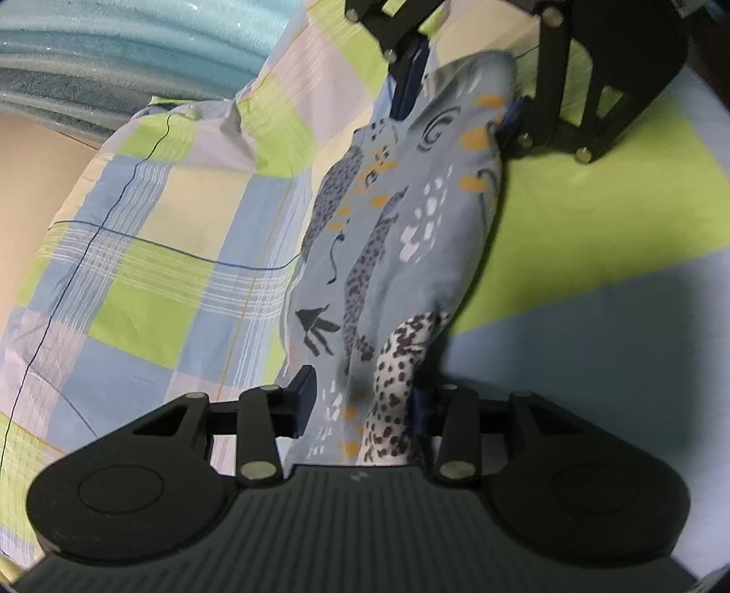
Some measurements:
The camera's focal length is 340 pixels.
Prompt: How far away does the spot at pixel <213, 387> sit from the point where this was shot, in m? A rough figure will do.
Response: around 0.38 meters

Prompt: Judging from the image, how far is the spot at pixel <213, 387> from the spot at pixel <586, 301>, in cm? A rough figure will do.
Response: around 40 centimeters

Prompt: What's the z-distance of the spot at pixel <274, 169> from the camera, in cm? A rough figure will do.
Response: around 54 centimeters

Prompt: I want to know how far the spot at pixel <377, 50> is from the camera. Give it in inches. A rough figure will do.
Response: around 14 inches

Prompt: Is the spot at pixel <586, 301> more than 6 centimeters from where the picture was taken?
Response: yes

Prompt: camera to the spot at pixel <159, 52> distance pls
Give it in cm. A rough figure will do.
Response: around 54 centimeters

